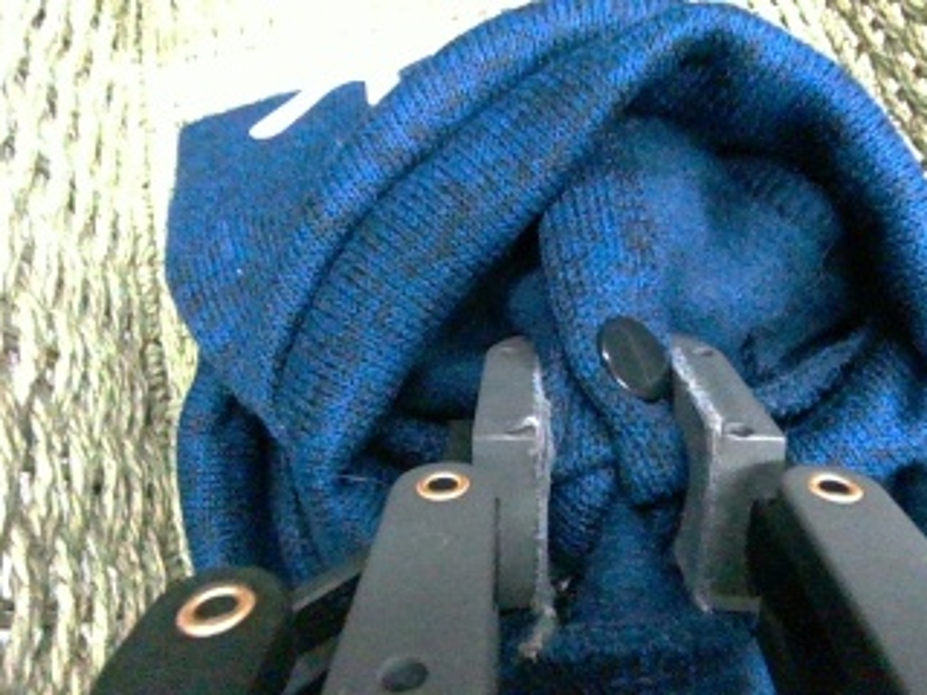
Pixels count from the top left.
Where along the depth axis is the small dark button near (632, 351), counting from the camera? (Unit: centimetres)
About 8.8cm.
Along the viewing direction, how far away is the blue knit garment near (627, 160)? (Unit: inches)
About 3.6in.
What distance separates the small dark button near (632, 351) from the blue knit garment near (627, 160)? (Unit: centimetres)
About 2.8cm.
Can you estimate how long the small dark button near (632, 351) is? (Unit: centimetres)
About 1.3cm.
